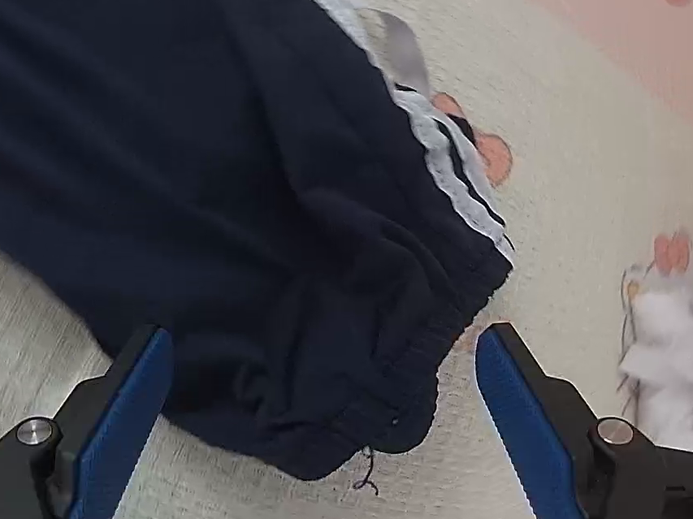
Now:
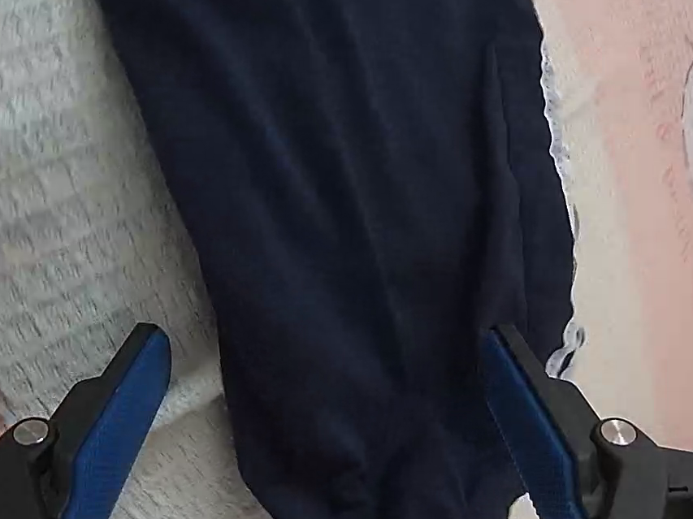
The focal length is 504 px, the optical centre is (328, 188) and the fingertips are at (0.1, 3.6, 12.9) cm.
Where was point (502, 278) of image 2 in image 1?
[307, 138]
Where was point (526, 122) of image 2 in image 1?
out of view
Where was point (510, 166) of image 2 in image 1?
[269, 34]
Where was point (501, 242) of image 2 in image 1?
[281, 112]
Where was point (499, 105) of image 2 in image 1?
out of view
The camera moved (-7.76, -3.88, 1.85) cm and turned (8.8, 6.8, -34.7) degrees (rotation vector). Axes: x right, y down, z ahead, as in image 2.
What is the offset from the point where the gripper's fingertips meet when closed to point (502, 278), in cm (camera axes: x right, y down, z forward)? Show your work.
Same point in image 1: (307, 138)
Lens distortion: small
Corrected for the turn = (307, 138) rotated by (-8.8, -6.8, 34.7) degrees = (260, 190)
Shift in x = 260 - 502 = -242 px
Pixels from centre = 260 - 328 = -68 px
Depth = (focal length * move right - pixels from centre * move ahead) / shift = (504 * (-7.76) - (-68) * 1.85) / (-242) = (-3911.04 - (-125.8)) / (-242) = -3785.24 / (-242) = 15.6 cm
Right of the camera: about 5.7 cm
Down from the camera: about 3.0 cm
Offset = (right, down, depth) - fingertips = (5.7, 3.0, 15.6) - (0.1, 3.6, 12.9) = (5.6, -0.6, 2.7) cm
Between the fingers? no
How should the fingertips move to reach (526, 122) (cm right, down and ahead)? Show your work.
Same point in image 1: out of view, so can't triangulate
Estimated depth: about 17.6 cm
Right of the camera: about 7.4 cm
Down from the camera: about -2.5 cm
Offset = (right, down, depth) - fingertips = (7.4, -2.5, 17.6) - (0.1, 3.6, 12.9) = (7.3, -6.1, 4.7) cm
Between the fingers? no
